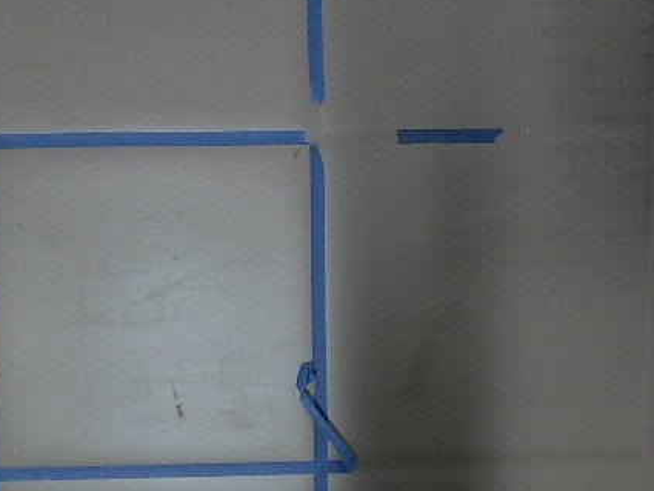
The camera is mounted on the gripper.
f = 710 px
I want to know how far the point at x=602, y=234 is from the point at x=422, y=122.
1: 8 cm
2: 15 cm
2
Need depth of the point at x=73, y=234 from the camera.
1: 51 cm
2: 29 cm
1
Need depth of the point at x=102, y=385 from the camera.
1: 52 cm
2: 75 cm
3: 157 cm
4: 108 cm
1
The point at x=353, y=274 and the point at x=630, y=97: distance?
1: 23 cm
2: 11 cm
1
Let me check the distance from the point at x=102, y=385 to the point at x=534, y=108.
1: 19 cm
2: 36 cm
2
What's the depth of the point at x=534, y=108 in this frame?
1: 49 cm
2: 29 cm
1
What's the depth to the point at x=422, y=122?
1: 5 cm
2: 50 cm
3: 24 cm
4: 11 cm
2
